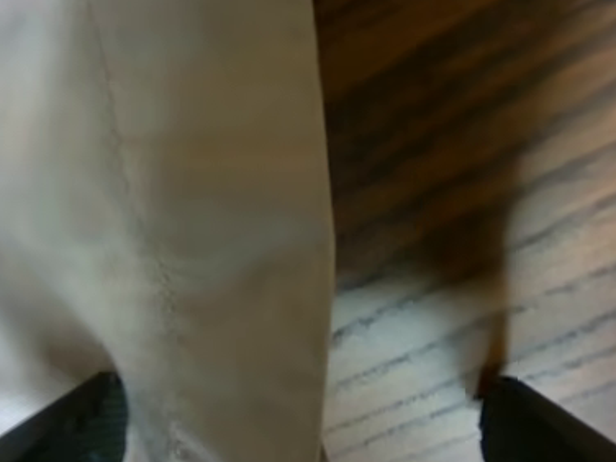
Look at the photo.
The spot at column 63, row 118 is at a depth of 8 cm.
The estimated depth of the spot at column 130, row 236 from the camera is 8 cm.
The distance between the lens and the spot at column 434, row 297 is 9 cm.
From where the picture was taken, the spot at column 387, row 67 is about 7 cm away.
